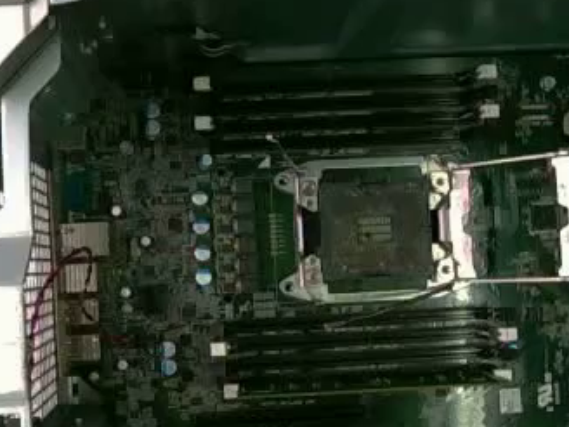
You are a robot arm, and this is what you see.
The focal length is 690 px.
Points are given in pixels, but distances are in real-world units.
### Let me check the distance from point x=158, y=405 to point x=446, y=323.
15.7 cm

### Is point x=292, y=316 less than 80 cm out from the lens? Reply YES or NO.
YES

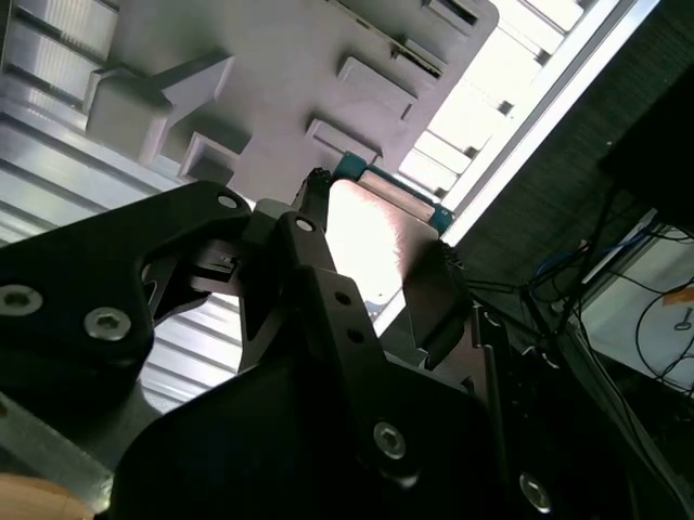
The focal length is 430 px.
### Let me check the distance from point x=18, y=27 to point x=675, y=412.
212.1 cm

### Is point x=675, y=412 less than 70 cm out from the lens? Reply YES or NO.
NO

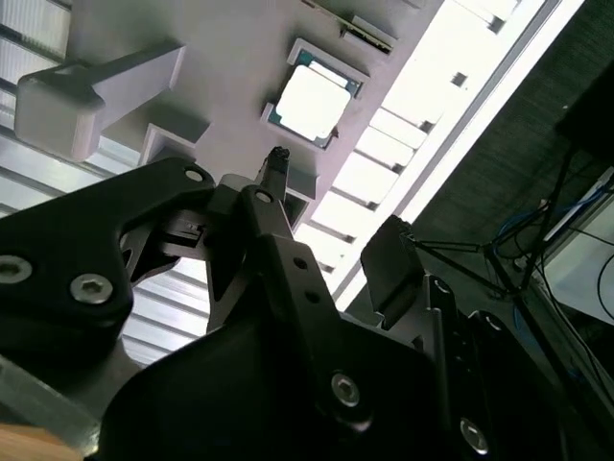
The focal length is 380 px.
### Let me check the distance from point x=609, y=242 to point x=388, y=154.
121.3 cm

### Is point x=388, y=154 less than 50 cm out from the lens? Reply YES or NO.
YES

